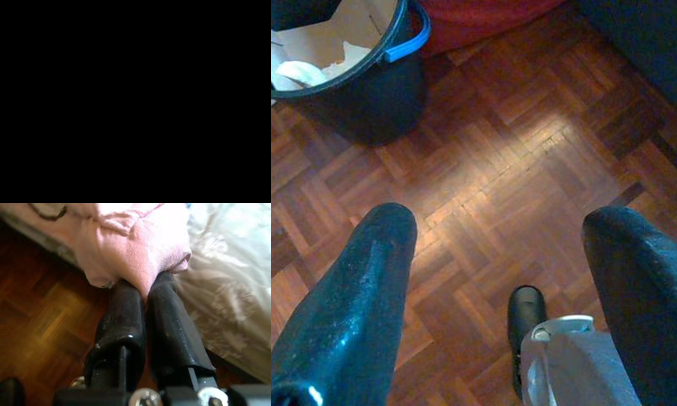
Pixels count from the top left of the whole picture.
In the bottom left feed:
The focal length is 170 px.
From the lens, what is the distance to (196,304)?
1.233ft

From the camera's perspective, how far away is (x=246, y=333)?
38.1cm

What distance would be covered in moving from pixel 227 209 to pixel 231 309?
0.223m

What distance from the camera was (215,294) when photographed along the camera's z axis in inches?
14.03

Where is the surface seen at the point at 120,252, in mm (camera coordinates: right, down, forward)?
(-6, -23, 74)

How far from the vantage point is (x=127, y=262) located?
0.232 ft

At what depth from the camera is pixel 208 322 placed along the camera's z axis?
0.412m

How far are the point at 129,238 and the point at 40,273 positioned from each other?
0.878 meters

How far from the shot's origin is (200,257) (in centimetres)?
35.3

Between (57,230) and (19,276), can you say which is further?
(19,276)

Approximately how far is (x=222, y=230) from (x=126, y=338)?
0.386 metres

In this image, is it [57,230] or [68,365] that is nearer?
[57,230]

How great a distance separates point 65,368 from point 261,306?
0.653 metres

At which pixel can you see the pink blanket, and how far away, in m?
(135, 250), 0.073 m

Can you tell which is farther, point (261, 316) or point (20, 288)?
point (20, 288)

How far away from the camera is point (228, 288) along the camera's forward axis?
35.4 cm

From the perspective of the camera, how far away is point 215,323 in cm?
40.2

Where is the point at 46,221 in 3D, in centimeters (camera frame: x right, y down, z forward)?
(-19.0, -17.9, 36.4)
